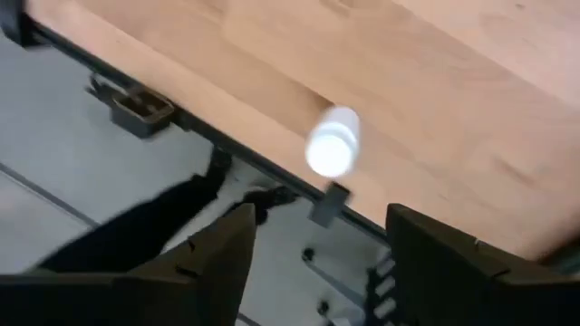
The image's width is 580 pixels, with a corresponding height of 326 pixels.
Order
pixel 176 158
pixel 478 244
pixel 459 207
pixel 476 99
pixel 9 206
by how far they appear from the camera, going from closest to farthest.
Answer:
pixel 478 244, pixel 476 99, pixel 459 207, pixel 176 158, pixel 9 206

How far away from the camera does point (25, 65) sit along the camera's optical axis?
4.532ft

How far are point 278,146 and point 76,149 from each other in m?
1.70

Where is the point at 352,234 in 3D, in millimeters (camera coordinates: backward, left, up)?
(-1372, -290, -327)

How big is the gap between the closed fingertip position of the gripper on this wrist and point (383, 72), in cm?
18.4

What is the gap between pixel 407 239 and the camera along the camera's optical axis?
8.9cm

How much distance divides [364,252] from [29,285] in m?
1.48

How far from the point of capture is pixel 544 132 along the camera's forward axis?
0.778 ft

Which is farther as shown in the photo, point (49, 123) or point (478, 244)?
point (49, 123)

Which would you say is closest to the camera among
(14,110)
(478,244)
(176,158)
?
(478,244)

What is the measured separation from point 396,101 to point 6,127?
218.1 cm

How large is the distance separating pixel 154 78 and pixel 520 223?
39.8cm

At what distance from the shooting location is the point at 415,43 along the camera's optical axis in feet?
0.76

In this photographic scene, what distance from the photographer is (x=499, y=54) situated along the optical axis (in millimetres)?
221

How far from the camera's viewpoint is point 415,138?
0.27 meters

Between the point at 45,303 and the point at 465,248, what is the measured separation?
7.8 cm

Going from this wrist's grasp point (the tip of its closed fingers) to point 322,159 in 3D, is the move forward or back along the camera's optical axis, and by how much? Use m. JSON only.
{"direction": "forward", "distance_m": 0.115}

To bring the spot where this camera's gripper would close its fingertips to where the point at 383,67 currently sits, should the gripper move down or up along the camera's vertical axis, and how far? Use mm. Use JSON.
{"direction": "up", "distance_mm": 101}

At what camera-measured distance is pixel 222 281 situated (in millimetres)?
71

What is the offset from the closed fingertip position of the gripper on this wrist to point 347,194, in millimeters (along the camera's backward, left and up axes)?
(-202, -49, -13)

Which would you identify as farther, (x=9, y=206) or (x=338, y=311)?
(x=9, y=206)

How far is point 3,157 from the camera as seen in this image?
1.77 meters

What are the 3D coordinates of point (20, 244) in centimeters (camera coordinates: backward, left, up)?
(-218.6, 204.4, -60.8)

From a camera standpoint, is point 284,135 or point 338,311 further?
point 338,311

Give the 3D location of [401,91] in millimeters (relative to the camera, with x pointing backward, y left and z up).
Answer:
(-253, -96, 63)

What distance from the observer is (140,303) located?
40mm

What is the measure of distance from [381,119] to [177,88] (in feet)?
0.70
